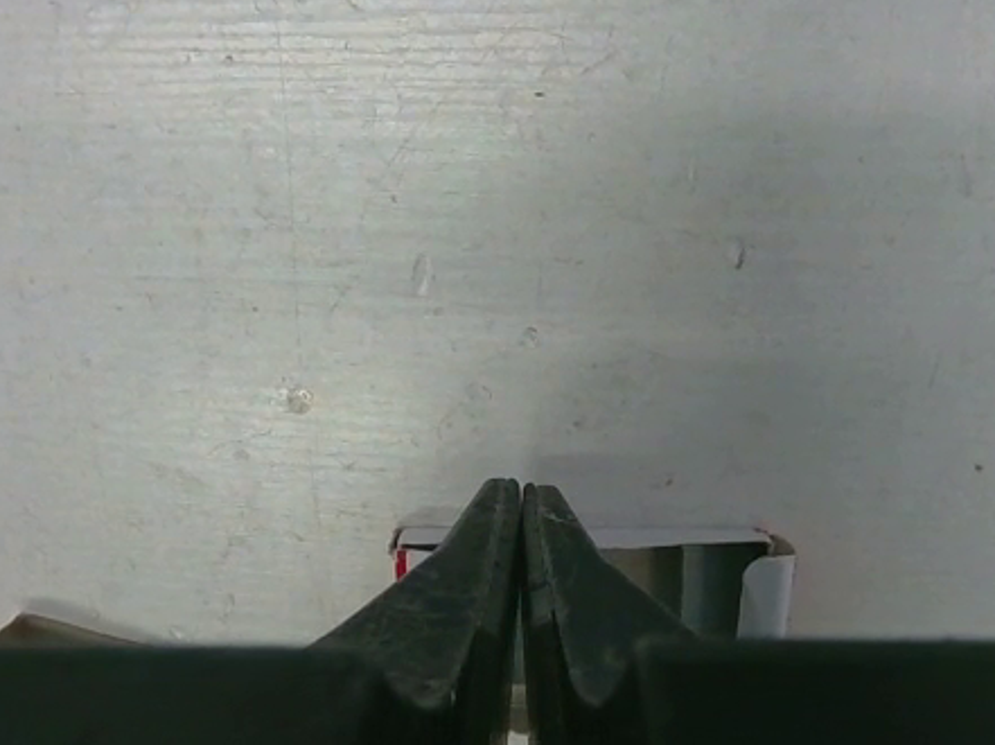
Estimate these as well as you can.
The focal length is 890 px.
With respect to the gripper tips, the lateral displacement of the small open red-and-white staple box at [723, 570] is 1.4 inches right.
